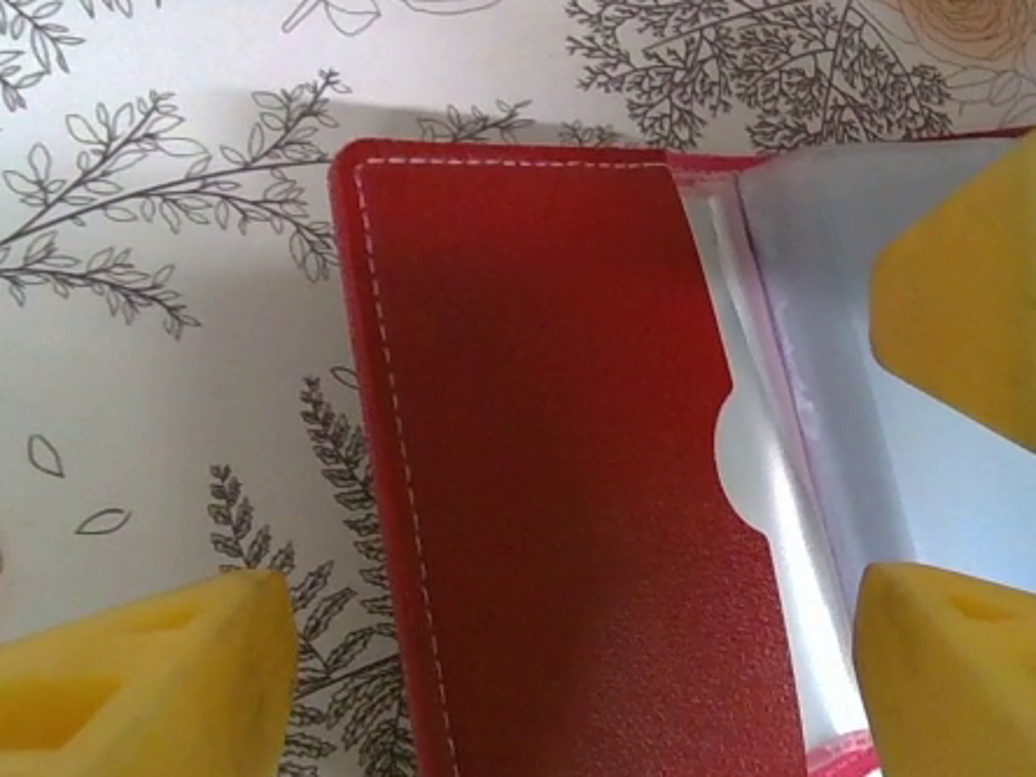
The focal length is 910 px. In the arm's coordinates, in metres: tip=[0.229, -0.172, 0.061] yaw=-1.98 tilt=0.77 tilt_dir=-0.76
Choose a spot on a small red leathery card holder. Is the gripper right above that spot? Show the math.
Small red leathery card holder: pixel (600, 656)
Going straight down, the gripper lands at: (516, 590)
Offset right in the picture ≈ 0.013 m
Offset up in the picture ≈ -0.009 m
Picture right, in the arm's axes = (cos(yaw), sin(yaw)) = (cos(-1.98), sin(-1.98)) = (-0.398, -0.917)
Picture up, in the arm's axes = (-sin(yaw), cos(yaw)) = (0.917, -0.398)
Move = offset right × picture right + offset up × picture up = 0.013 × (-0.398, -0.917) + (-0.009) × (0.917, -0.398) = (-0.013, -0.008) m
New position = tip + move = (0.229, -0.172) + (-0.013, -0.008) = (0.216, -0.180) m
Distance to move = √((-0.013)² + (-0.008)²) = 0.015 m
Lined up (within 0.02 m)? 0.015 < 0.02, so yes
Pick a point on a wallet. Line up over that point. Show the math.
Wallet: pixel (647, 449)
Going straight down, the gripper lands at: (516, 590)
Offset right in the picture ≈ 0.022 m
Offset up in the picture ≈ 0.018 m
Picture right, in the arm's axes = (cos(yaw), sin(yaw)) = (cos(-1.98), sin(-1.98)) = (-0.398, -0.917)
Picture up, in the arm's axes = (-sin(yaw), cos(yaw)) = (0.917, -0.398)
Move = offset right × picture right + offset up × picture up = 0.022 × (-0.398, -0.917) + 0.018 × (0.917, -0.398) = (0.008, -0.027) m
New position = tip + move = (0.229, -0.172) + (0.008, -0.027) = (0.237, -0.199) m
Distance to move = √(0.008² + (-0.027)²) = 0.028 m
Lined up to begin with (within 0.02 m)? 0.028 ≥ 0.02, so no
